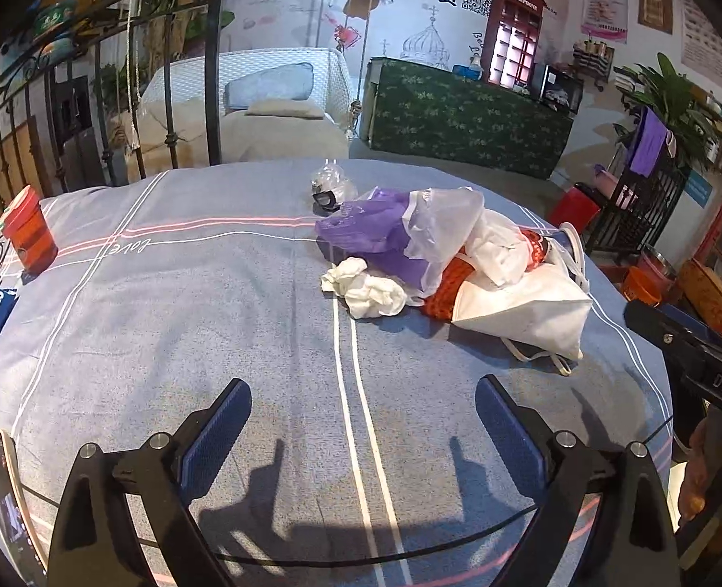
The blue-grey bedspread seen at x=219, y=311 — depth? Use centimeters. Around 21.4 centimeters.
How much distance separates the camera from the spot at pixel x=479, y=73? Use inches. Somewhere near 68.0 inches.
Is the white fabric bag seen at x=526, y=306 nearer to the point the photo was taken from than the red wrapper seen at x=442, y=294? Yep.
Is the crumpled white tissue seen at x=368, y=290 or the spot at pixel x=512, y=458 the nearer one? Going with the spot at pixel x=512, y=458.
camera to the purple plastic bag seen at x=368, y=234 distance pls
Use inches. It's about 8.4 inches away.
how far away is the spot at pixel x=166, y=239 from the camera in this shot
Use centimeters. Somewhere near 27.5 centimeters.
